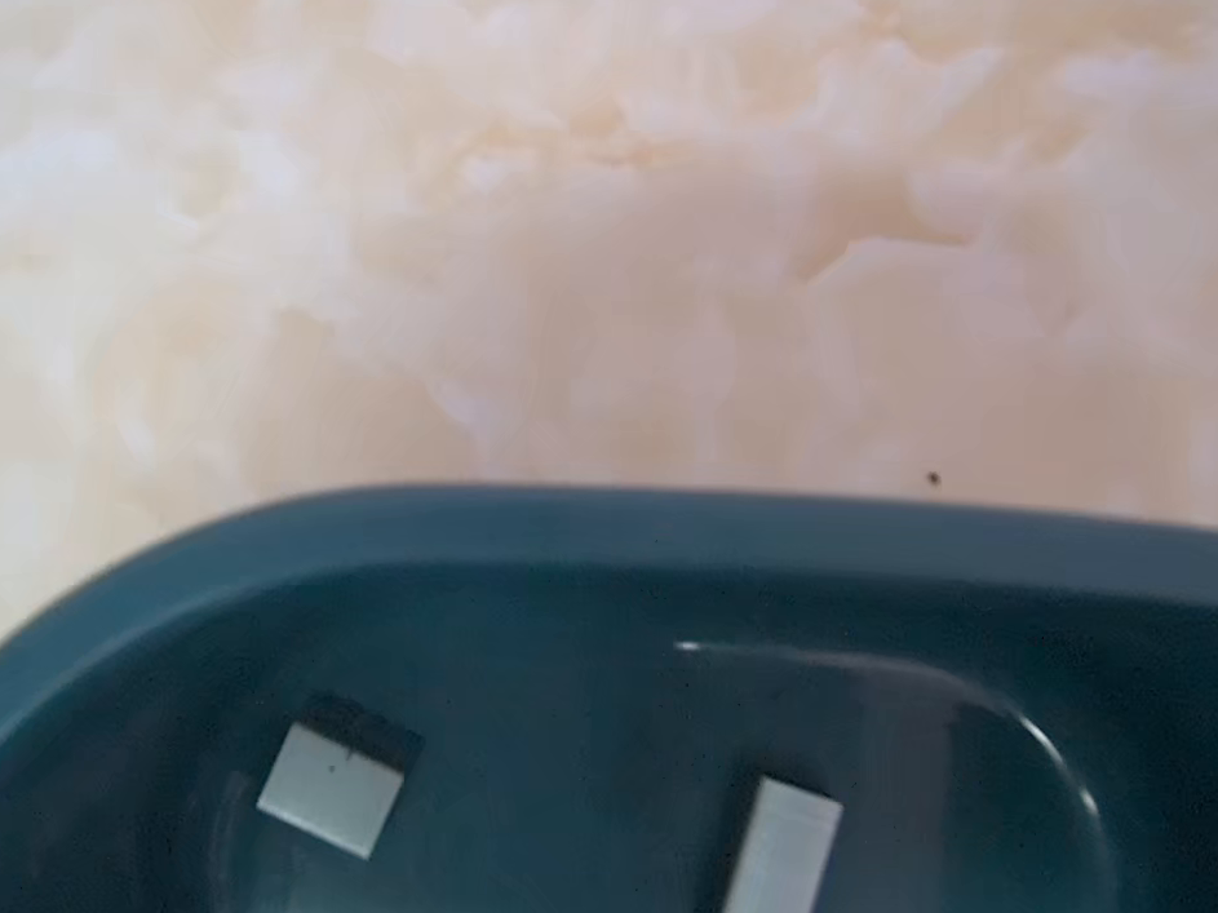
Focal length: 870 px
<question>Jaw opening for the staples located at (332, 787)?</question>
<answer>It's about 1.8 centimeters across.</answer>
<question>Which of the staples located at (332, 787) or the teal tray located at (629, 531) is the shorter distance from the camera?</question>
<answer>Should be the teal tray.</answer>
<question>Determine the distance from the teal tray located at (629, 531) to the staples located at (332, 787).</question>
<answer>Around 7.7 centimeters.</answer>
